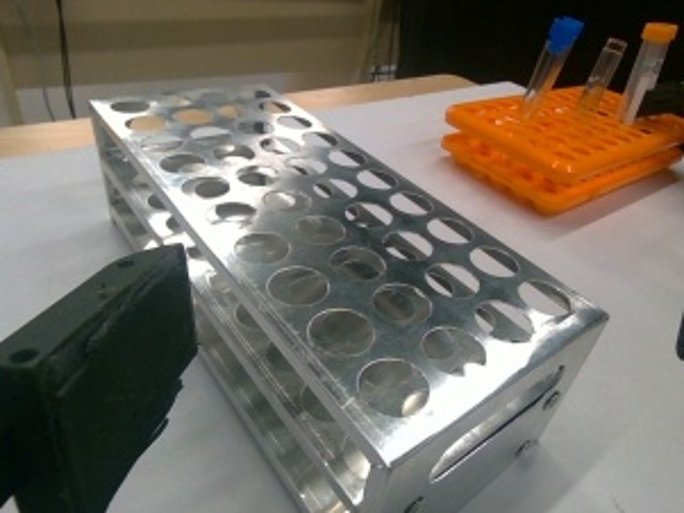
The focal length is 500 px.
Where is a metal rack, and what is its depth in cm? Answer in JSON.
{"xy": [396, 341], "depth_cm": 14.1}
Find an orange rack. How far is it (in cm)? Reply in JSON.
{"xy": [555, 157], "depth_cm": 35.0}
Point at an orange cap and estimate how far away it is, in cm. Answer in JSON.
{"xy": [660, 32], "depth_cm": 39.4}
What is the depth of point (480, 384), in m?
0.134
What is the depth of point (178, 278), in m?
0.084
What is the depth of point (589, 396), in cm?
23.6
